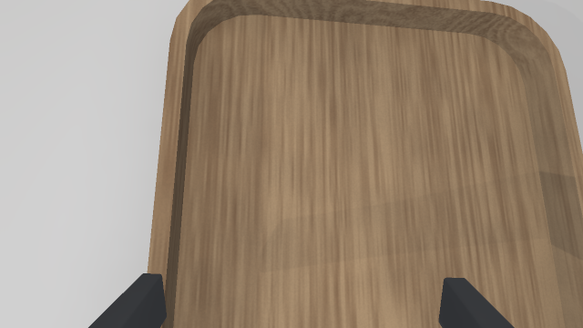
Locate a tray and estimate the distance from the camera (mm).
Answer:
(365,166), 134 mm

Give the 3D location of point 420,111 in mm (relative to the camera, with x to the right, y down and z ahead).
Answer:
(62, -25, 143)

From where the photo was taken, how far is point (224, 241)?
0.12 metres

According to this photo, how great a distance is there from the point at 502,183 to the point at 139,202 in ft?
0.53

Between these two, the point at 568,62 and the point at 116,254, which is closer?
the point at 116,254

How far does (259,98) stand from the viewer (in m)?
0.13

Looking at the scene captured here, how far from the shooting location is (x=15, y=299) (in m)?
0.11

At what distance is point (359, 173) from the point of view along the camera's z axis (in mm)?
133

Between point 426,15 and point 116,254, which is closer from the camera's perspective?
point 116,254

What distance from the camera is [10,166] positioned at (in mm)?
119

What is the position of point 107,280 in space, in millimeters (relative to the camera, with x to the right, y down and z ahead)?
(-71, 45, 115)

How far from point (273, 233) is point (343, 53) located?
91 millimetres

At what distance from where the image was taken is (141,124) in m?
0.13

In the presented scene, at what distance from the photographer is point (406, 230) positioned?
5.14 inches

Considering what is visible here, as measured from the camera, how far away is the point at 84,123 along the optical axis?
0.414 ft

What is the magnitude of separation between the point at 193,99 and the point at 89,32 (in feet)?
0.19

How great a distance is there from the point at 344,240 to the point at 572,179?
102 millimetres

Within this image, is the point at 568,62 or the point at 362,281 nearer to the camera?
the point at 362,281
